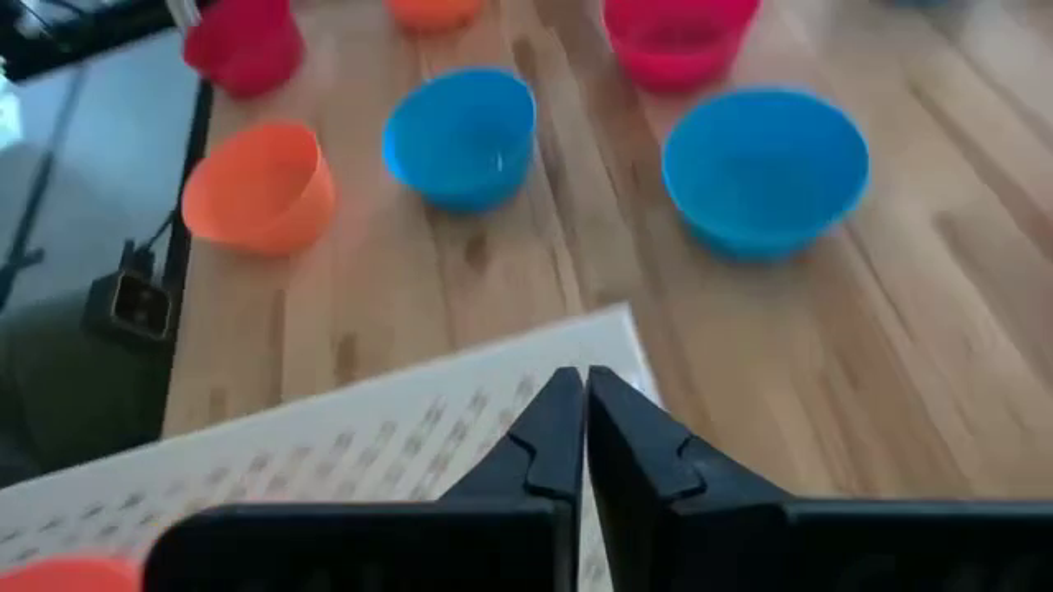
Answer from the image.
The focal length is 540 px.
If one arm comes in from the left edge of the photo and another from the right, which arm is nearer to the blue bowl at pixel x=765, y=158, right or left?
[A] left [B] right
[B]
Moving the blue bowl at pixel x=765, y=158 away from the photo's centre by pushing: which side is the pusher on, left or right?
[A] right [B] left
[B]
